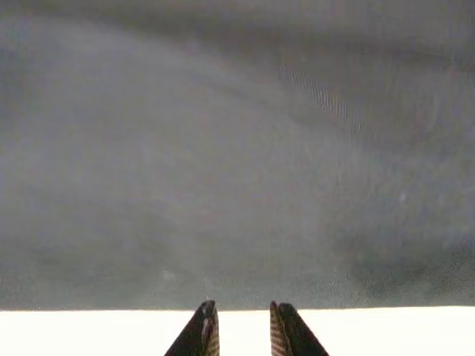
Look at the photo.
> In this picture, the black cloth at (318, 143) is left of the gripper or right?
right
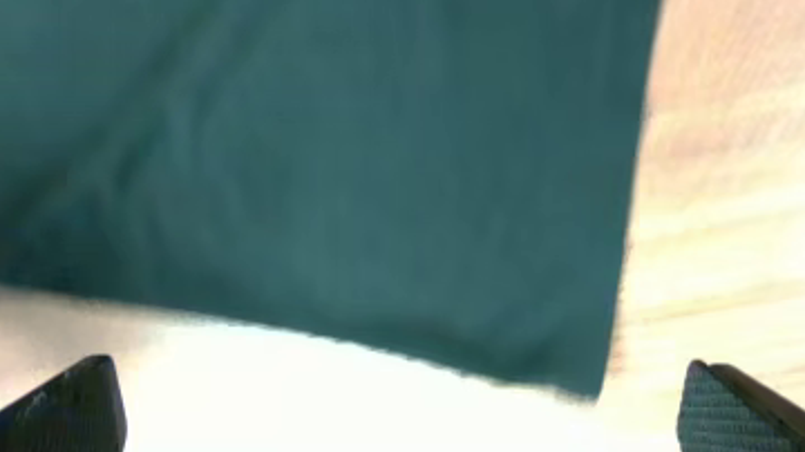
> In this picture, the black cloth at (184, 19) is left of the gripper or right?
left
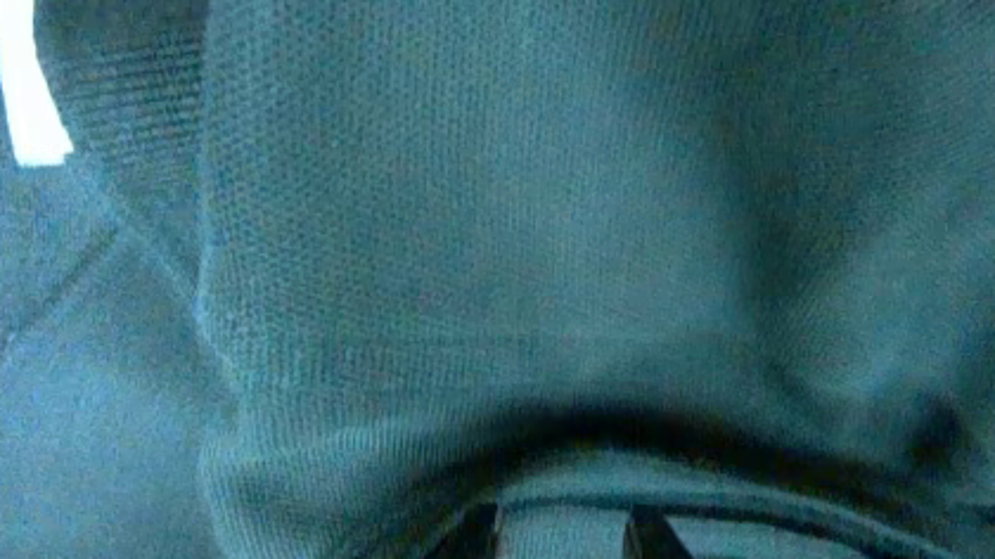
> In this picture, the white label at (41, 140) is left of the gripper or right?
left
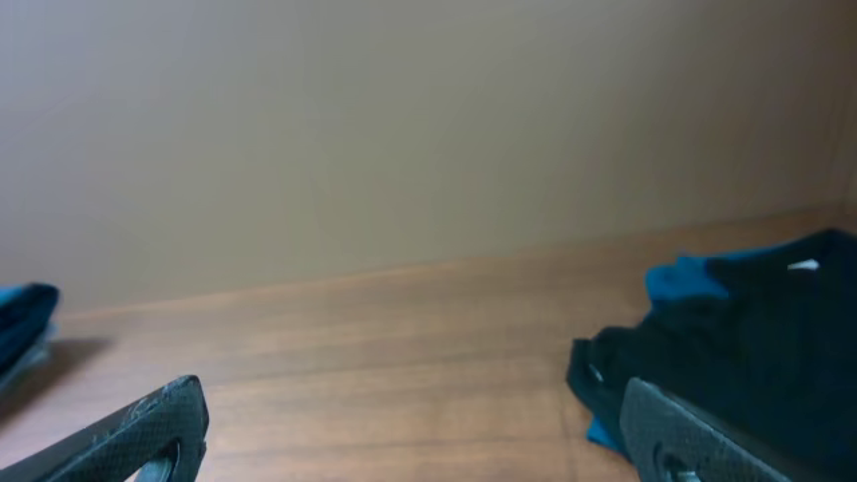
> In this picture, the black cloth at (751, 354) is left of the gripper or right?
right
